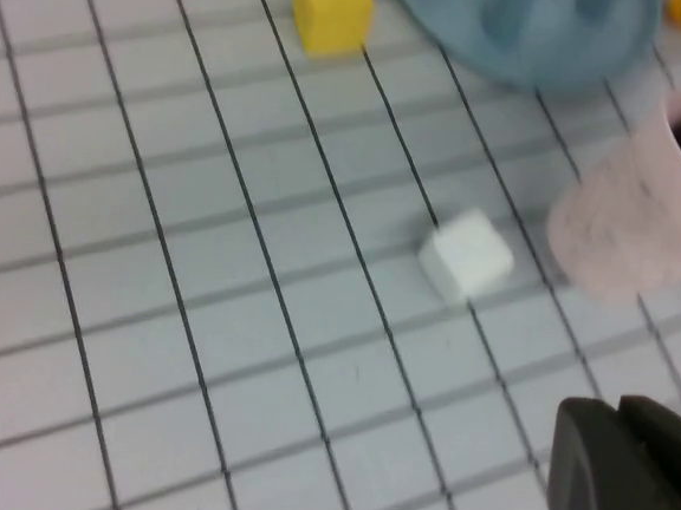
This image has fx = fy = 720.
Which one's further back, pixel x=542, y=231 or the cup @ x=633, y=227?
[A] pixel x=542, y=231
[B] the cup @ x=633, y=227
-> A
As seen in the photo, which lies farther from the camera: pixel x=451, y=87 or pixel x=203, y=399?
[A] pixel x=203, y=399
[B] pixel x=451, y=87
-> B
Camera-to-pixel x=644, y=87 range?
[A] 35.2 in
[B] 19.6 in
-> B
